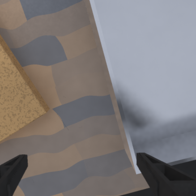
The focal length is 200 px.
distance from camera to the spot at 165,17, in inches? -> Approximately 9.0 inches.
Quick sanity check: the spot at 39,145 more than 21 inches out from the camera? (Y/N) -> N.
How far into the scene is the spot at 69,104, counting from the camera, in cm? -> Approximately 23.9 centimeters.
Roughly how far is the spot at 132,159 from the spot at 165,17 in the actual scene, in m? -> Approximately 0.153 meters.
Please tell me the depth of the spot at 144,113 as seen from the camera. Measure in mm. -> Approximately 243 millimeters.
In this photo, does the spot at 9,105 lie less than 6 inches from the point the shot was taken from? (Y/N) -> N.
